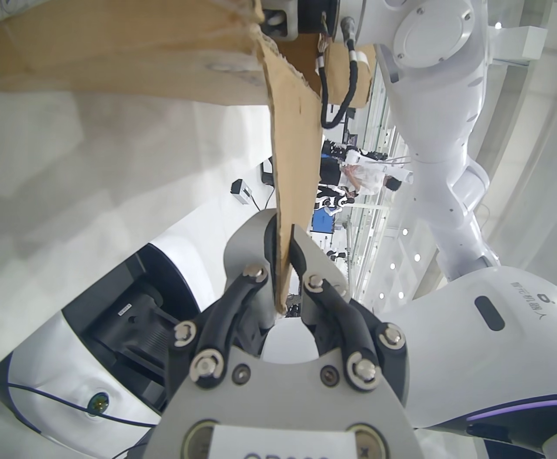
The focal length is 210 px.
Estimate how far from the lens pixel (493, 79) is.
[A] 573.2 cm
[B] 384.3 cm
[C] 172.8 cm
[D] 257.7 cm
B
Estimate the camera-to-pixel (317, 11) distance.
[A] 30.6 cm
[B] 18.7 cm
B
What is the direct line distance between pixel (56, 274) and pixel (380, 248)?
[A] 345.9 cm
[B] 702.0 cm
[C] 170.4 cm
B
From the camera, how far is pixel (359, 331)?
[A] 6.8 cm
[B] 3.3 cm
A
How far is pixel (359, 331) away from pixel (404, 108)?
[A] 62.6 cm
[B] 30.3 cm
B
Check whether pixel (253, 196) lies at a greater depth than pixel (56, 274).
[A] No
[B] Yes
B
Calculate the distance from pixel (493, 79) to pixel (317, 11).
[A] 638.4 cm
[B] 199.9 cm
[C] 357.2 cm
A
